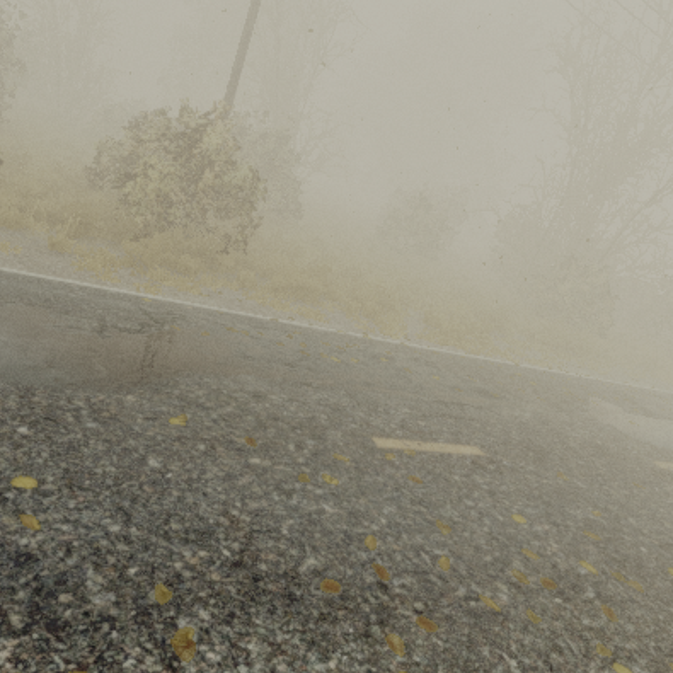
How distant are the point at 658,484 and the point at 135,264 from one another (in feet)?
28.2

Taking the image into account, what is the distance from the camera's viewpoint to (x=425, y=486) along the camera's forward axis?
5.33 metres

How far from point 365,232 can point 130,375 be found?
68.4ft

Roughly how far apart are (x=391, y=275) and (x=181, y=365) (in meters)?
11.0

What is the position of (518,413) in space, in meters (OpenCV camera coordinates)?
(2.65, 1.09, 8.39)

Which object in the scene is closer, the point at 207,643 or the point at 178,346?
the point at 207,643

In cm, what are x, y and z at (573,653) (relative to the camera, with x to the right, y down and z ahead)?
(160, 215, 406)

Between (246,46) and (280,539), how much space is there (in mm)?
13484

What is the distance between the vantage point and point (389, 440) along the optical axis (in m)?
5.93

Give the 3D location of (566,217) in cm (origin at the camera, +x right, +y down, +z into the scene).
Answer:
(832, -443, 2034)

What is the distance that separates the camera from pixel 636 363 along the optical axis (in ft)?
58.4

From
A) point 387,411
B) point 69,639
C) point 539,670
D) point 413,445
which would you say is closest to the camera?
point 69,639

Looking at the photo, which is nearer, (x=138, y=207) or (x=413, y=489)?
(x=413, y=489)

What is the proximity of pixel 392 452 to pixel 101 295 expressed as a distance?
4298 millimetres

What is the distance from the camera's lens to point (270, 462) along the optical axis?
4.71 meters

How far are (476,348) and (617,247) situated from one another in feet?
30.7

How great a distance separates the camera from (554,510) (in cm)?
587

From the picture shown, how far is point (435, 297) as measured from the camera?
623 inches

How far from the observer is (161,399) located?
499cm

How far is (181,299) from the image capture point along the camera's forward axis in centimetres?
851

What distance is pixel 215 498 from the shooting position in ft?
13.2

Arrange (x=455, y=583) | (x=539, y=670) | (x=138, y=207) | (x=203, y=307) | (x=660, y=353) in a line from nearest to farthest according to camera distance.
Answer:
(x=539, y=670) < (x=455, y=583) < (x=203, y=307) < (x=138, y=207) < (x=660, y=353)

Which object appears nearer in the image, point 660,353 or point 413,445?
point 413,445
